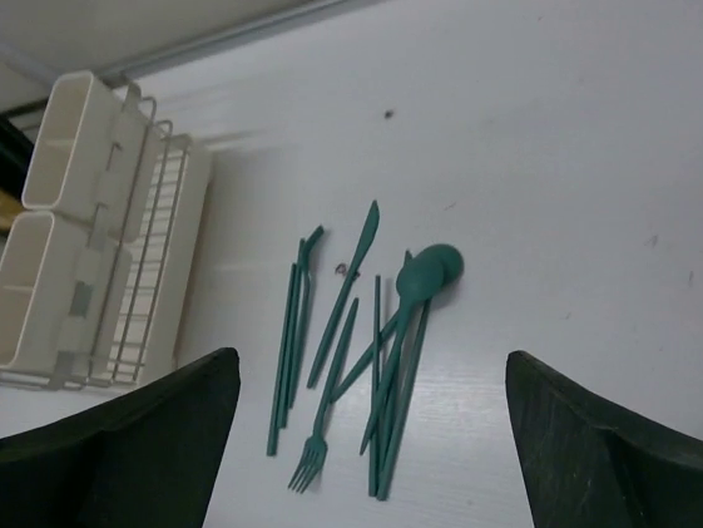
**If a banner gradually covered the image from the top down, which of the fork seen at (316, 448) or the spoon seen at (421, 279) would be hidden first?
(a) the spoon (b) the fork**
(a)

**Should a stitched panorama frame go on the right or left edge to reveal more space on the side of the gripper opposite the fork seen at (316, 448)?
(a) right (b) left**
(a)

